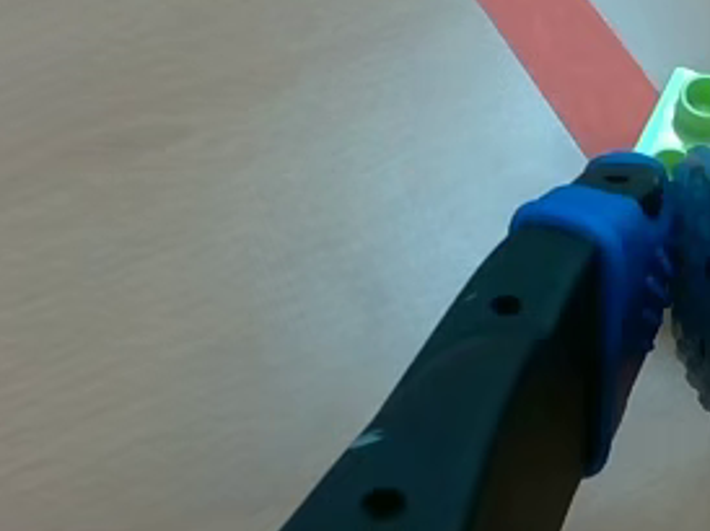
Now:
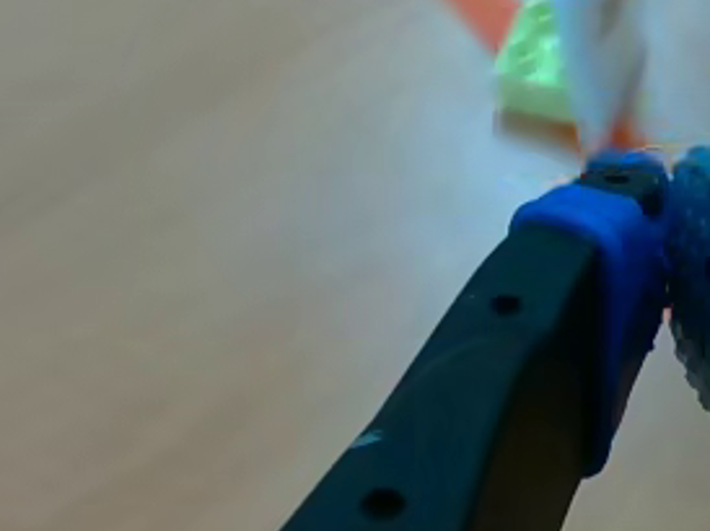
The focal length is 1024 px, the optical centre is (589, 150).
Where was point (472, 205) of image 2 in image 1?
out of view
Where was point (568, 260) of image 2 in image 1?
on the gripper
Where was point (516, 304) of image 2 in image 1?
on the gripper
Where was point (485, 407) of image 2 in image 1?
on the gripper
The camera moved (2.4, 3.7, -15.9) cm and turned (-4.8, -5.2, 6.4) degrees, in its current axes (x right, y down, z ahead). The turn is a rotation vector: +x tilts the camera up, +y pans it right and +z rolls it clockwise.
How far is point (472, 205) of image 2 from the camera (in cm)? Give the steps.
Same point in image 1: out of view, so can't triangulate
Estimated depth ~ 30.2 cm
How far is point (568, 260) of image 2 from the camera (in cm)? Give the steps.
Same point in image 1: it moves with the camera, so can't triangulate
Estimated depth ~ 9.7 cm
